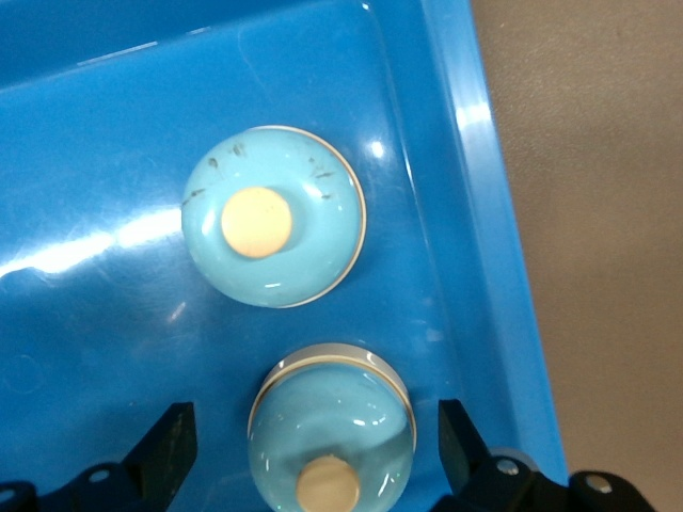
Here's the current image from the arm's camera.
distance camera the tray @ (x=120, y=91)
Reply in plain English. From the viewpoint of this photo, the tray is 6.0 in away.
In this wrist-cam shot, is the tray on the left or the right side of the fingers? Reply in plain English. In this image, the tray sits on the gripper's left.
